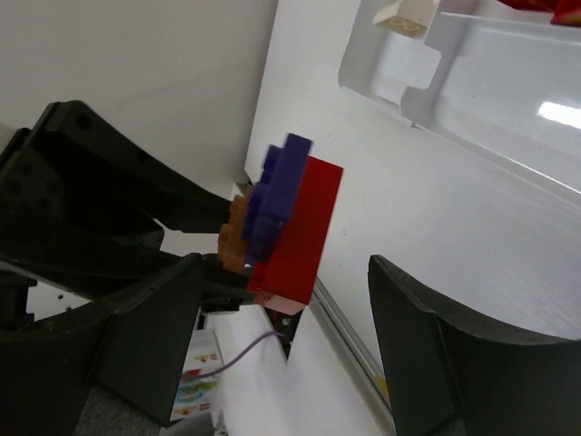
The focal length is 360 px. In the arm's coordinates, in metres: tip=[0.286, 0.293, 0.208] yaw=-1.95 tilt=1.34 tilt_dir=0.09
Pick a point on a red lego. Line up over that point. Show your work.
Red lego: at (281, 282)
Going straight down, the gripper lands at: (284, 261)
Offset right in the image ≈ 0.013 m
Offset up in the image ≈ -0.008 m
Image right, in the arm's axes = (cos(yaw), sin(yaw)) = (cos(-1.95), sin(-1.95)) = (-0.370, -0.929)
Image up, in the arm's axes = (-sin(yaw), cos(yaw)) = (0.929, -0.370)
Move = offset right * image right + offset up * image up = 0.013 * (-0.370, -0.929) + (-0.008) * (0.929, -0.370) = (-0.012, -0.009) m
Goal = tip + move = (0.286, 0.293) + (-0.012, -0.009) = (0.274, 0.284) m
Distance to move = sqrt((-0.012)^2 + (-0.009)^2) = 0.015 m
Lined up to begin with (within 0.02 m)? 0.015 < 0.02, so yes
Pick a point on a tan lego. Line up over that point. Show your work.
Tan lego: at (232, 247)
Going straight down, the gripper lands at: (284, 261)
Offset right in the image ≈ -0.013 m
Offset up in the image ≈ 0.007 m
Image right, in the arm's axes = (cos(yaw), sin(yaw)) = (cos(-1.95), sin(-1.95)) = (-0.370, -0.929)
Image up, in the arm's axes = (-sin(yaw), cos(yaw)) = (0.929, -0.370)
Move = offset right * image right + offset up * image up = -0.013 * (-0.370, -0.929) + 0.007 * (0.929, -0.370) = (0.011, 0.009) m
Goal = tip + move = (0.286, 0.293) + (0.011, 0.009) = (0.297, 0.302) m
Distance to move = sqrt(0.011^2 + 0.009^2) = 0.014 m
Lined up to begin with (within 0.02 m)? 0.014 < 0.02, so yes
